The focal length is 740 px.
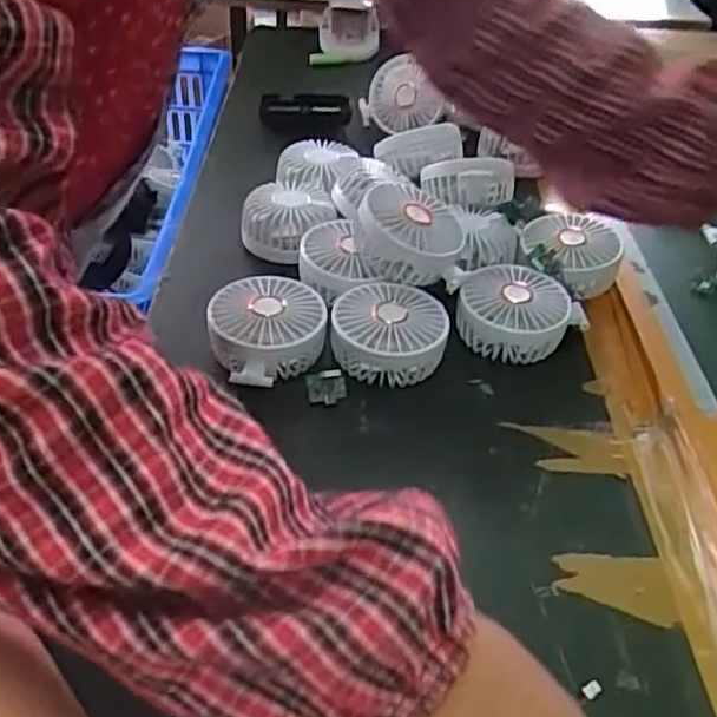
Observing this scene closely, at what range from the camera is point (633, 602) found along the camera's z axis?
17.29 inches

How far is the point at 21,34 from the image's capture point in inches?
7.35

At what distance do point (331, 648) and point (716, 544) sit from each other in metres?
0.348

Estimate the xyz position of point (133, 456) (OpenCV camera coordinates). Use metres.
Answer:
(-0.063, 0.028, 0.206)

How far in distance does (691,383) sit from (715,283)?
14.9cm

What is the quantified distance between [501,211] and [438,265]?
0.124 meters

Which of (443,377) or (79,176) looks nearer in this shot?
(79,176)

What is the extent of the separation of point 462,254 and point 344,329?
145 mm

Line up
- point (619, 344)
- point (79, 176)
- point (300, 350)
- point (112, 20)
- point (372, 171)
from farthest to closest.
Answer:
1. point (372, 171)
2. point (619, 344)
3. point (300, 350)
4. point (79, 176)
5. point (112, 20)

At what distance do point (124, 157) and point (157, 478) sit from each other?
194mm

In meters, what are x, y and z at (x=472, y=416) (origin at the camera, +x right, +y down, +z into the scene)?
(0.084, 0.043, 0.550)

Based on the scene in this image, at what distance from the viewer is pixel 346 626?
20.0 cm

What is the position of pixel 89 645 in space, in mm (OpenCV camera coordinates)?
(-75, 80, 203)

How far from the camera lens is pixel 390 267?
58.9 centimetres

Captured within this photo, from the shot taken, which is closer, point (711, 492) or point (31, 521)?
point (31, 521)

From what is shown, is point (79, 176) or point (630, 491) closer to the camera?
point (79, 176)

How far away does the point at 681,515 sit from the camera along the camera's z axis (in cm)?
48.7

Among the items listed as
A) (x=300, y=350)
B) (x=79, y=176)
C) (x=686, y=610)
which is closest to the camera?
(x=79, y=176)

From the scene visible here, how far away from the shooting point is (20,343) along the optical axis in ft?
0.655

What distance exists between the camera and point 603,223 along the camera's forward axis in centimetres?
67.8

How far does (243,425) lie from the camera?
0.234 meters

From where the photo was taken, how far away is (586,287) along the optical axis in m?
0.648

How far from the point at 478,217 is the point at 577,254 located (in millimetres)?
94
